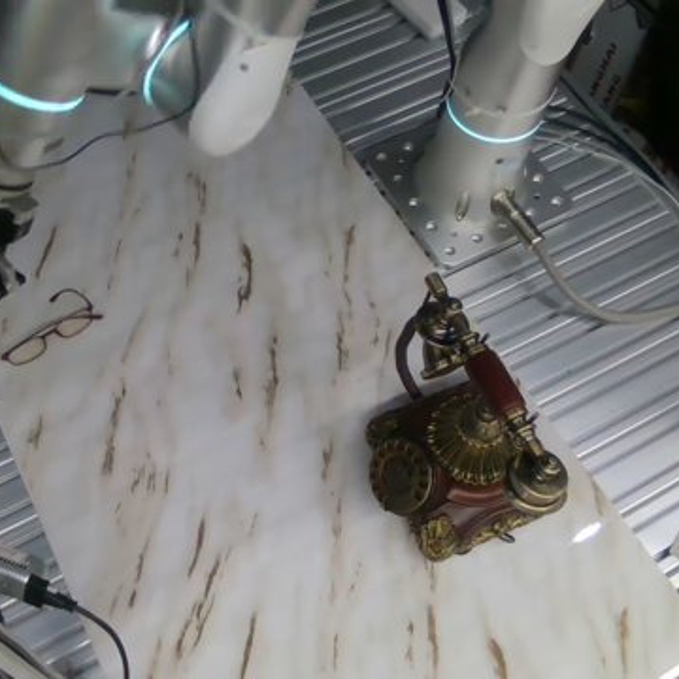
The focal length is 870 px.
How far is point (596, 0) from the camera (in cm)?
92.2
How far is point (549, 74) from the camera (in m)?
1.001
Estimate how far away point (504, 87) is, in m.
1.009
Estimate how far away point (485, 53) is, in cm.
99.2
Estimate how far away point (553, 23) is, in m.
0.911
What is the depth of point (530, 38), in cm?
93.2
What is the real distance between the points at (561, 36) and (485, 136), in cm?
16.6
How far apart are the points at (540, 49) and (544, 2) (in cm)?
7.7
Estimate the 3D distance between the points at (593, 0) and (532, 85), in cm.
11.5
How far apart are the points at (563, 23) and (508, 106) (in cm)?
13.0
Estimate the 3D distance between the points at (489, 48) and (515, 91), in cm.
6.2
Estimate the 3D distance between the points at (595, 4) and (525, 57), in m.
0.086
